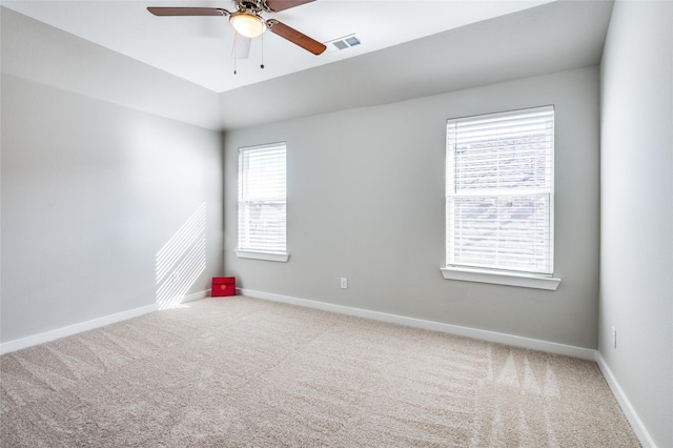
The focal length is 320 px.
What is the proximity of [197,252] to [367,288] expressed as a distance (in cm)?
245

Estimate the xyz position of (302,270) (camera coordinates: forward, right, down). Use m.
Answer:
(4.12, -0.44, 0.61)

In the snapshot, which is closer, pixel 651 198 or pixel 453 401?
pixel 651 198

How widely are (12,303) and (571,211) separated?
4.84 metres

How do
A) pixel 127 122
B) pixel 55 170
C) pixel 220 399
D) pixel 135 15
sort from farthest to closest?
pixel 127 122
pixel 55 170
pixel 135 15
pixel 220 399

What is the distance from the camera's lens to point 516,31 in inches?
96.6

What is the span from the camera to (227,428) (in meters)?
1.77

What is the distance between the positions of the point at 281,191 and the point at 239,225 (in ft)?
3.01

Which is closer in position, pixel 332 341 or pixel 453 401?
pixel 453 401

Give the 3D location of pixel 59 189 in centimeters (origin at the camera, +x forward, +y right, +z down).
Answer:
(306, -266, -33)

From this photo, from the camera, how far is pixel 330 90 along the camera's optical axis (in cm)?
355

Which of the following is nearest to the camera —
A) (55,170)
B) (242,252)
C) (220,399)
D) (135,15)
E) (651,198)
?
(651,198)

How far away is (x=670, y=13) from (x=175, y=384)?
130 inches

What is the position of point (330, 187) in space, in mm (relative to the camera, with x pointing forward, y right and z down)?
(3887, -71, -443)

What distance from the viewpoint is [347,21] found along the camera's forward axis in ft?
8.21

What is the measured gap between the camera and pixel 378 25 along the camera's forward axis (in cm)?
255

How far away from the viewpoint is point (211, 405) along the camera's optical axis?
6.51 ft

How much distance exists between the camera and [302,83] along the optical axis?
356 centimetres

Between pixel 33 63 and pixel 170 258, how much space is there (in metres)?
2.33

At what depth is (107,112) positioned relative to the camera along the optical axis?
3.40m

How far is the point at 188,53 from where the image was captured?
3.04 metres

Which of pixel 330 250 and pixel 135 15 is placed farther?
pixel 330 250

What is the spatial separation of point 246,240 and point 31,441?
318 centimetres
